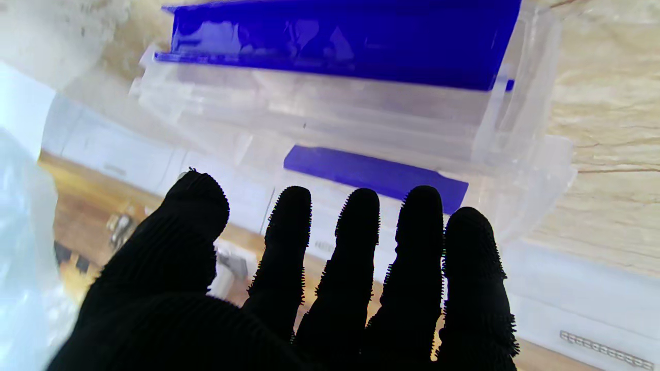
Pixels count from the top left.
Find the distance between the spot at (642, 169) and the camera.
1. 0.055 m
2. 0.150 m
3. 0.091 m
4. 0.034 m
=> 2.
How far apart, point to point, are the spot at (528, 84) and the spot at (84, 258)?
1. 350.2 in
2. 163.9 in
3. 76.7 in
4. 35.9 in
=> 4.
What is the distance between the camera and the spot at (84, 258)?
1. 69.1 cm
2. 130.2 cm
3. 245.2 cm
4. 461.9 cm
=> 1.
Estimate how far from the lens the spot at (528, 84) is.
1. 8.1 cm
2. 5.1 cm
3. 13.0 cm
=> 3.
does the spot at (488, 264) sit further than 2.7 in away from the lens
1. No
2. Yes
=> 2.
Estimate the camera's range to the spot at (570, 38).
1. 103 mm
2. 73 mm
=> 1.
